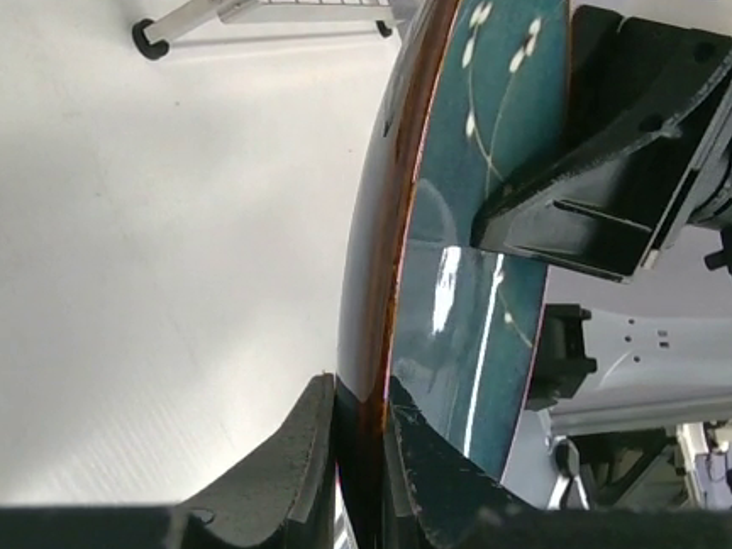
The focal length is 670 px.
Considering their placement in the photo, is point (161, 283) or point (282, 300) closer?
point (161, 283)

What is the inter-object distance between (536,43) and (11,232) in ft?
0.791

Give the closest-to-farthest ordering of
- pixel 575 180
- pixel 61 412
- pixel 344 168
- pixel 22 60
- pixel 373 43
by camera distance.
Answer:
pixel 575 180, pixel 61 412, pixel 22 60, pixel 344 168, pixel 373 43

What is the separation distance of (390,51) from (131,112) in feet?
1.404

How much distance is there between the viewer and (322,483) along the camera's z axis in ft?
0.274

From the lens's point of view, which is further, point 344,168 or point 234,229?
point 344,168

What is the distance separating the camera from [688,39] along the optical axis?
25.9 centimetres

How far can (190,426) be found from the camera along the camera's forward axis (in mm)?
371

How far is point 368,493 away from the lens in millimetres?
116

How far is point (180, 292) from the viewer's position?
0.389 metres

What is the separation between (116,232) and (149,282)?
0.032m

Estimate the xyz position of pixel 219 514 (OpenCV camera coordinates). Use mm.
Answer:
(-16, 26, 71)

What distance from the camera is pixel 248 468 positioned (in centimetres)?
8.9

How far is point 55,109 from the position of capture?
342 mm

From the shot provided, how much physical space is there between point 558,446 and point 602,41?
77.2 centimetres

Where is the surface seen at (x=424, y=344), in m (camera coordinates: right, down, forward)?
(0.017, 0.021, 0.198)

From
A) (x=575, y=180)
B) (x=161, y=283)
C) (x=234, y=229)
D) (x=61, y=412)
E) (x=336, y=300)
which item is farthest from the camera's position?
(x=336, y=300)

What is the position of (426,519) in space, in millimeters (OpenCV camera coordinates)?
(6, 26, 69)

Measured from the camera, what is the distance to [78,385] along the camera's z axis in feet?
1.037

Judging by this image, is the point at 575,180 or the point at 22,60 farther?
the point at 22,60

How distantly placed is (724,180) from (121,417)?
30.6 centimetres

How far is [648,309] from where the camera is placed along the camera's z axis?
0.844 m

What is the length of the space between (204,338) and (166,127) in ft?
0.429
